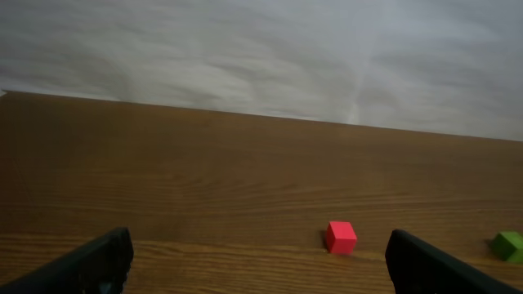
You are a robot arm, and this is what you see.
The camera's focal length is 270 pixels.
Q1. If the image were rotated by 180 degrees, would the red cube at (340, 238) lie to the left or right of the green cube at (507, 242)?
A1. Right.

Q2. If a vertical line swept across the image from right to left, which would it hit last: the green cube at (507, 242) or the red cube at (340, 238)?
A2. The red cube.

